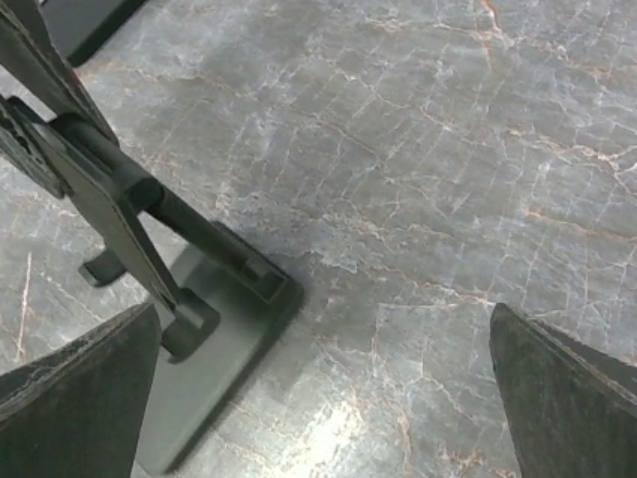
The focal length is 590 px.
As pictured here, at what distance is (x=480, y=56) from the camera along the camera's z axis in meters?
0.316

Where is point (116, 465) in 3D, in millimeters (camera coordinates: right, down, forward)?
(-42, 47, 122)

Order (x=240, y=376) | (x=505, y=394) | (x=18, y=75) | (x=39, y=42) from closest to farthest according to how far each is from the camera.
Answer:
1. (x=505, y=394)
2. (x=39, y=42)
3. (x=18, y=75)
4. (x=240, y=376)

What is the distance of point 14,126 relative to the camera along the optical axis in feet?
0.632

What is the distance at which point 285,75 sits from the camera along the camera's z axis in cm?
35.7

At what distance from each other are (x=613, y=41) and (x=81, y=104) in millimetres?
254

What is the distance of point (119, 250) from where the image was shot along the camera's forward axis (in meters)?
0.218

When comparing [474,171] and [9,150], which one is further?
[474,171]

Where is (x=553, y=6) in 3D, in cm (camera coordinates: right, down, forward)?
(12.7, -12.6, 31.2)

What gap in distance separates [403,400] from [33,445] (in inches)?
7.51

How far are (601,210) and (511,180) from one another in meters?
0.043

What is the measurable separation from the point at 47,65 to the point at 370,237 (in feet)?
0.535

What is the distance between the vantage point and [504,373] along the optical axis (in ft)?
0.458

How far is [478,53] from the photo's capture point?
0.317 metres

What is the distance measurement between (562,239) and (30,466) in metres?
0.234

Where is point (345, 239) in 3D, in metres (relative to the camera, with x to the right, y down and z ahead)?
(0.014, 0.000, 0.299)

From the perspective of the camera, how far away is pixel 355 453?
10.03 inches

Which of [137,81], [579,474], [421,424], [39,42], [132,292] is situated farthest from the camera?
[137,81]

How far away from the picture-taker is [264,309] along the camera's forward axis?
0.290 metres

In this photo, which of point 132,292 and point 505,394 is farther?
point 132,292

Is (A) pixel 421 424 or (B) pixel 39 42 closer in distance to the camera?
(B) pixel 39 42

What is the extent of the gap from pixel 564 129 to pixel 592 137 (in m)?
0.014

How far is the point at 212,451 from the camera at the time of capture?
0.909ft
